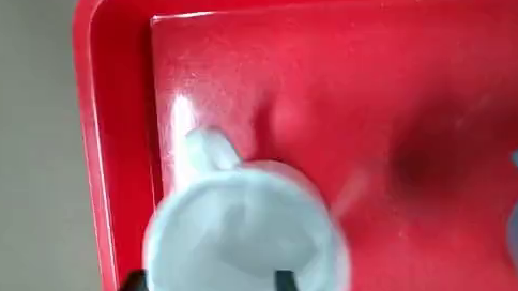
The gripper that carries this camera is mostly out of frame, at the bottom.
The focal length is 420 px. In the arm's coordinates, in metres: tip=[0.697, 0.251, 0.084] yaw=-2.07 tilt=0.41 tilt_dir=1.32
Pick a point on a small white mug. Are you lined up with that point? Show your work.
Small white mug: at (245, 259)
Where the gripper would land: (257, 235)
Offset right in the picture ≈ -0.005 m
Offset up in the picture ≈ -0.012 m
Picture right, in the arm's axes = (cos(yaw), sin(yaw)) = (cos(-2.07), sin(-2.07)) = (-0.479, -0.878)
Picture up, in the arm's axes = (-sin(yaw), cos(yaw)) = (0.878, -0.479)
Move = offset right * picture right + offset up * picture up = -0.005 * (-0.479, -0.878) + (-0.012) * (0.878, -0.479) = (-0.008, 0.010) m
New position = tip + move = (0.697, 0.251) + (-0.008, 0.010) = (0.689, 0.261) m
Distance to move = sqrt((-0.008)^2 + 0.010^2) = 0.013 m
Lined up (within 0.02 m)? 0.013 < 0.02, so yes
